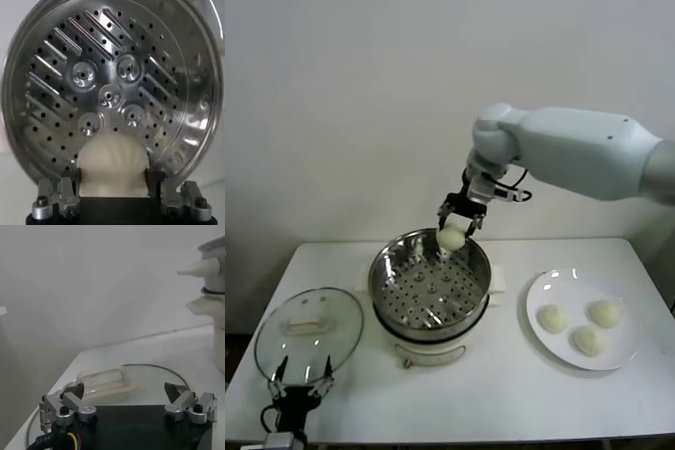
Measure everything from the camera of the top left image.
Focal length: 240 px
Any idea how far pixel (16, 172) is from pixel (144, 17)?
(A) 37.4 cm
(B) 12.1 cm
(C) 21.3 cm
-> A
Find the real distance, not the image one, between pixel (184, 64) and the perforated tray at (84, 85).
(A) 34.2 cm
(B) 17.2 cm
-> B
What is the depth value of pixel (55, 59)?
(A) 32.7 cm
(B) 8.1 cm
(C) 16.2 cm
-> A
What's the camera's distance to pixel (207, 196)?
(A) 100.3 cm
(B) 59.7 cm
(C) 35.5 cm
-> B
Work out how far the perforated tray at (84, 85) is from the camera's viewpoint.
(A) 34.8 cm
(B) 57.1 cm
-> A
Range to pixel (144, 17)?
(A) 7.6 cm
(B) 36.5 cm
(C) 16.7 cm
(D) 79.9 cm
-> B
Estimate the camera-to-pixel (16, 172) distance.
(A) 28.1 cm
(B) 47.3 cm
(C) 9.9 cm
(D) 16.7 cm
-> B
